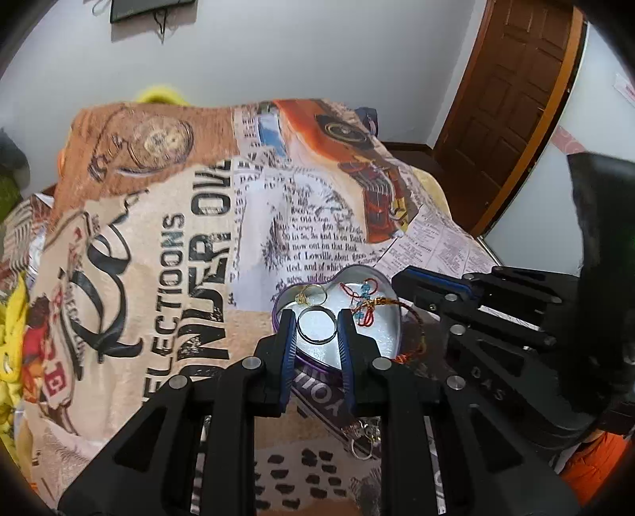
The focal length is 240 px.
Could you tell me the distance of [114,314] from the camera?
14.2cm

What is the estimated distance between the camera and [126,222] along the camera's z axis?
0.186 meters

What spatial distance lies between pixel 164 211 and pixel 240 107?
55.8cm

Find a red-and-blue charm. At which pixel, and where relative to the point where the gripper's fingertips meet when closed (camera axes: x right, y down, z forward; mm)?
(363, 296), offset (39, -1, 72)

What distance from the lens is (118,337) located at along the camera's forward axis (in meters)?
0.133

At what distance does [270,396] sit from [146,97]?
1.329 metres

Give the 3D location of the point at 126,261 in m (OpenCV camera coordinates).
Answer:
(-0.177, 0.005, 0.175)

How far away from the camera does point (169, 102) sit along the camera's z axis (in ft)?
2.769

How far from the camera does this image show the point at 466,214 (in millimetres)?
1488

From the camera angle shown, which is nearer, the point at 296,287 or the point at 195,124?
the point at 296,287

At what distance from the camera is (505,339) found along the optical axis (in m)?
0.080

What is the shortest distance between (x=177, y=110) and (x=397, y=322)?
656mm

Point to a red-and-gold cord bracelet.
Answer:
(417, 318)

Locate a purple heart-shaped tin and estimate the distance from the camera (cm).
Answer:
(391,337), 17.3 cm

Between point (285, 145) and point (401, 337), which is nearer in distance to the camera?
point (401, 337)

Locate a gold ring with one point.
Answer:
(312, 296)

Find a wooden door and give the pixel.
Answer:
(512, 99)

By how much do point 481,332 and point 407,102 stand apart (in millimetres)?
1914

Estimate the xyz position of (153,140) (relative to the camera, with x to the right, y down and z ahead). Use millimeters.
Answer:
(-297, -208, 330)

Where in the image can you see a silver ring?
(308, 339)

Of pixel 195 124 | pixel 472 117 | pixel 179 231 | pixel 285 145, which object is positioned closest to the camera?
pixel 179 231

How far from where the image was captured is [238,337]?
16.9 cm

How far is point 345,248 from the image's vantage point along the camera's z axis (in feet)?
0.837
